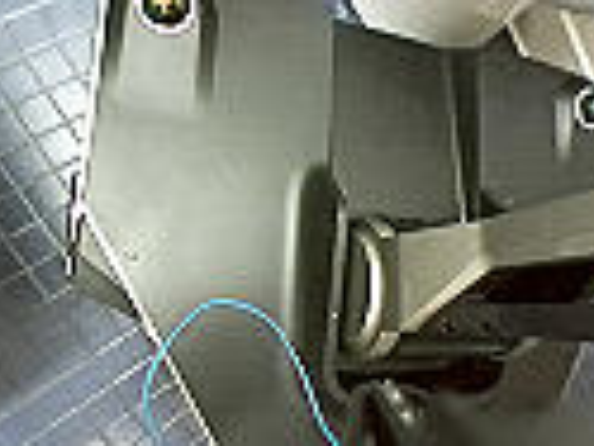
Prompt: Between the point at column 21, row 287 and the point at column 187, row 78, which is at greater depth?
Response: point at column 21, row 287

Prompt: Between the point at column 97, row 215 and the point at column 21, row 220, what's closest to the camera?
Response: point at column 97, row 215

Prompt: How far do you reckon the point at column 21, row 220 is from the point at column 21, row 287 in centimetres?
Response: 10

Prompt: For this image, determine the depth of the point at column 282, row 400. Give it in centimetres.
Response: 39

Prompt: Report the depth value at the point at column 563, row 348. Give it in centimetres.
Response: 50

Prompt: Looking at this photo, what's the depth of the point at column 282, row 296 in centimetres?
Response: 40

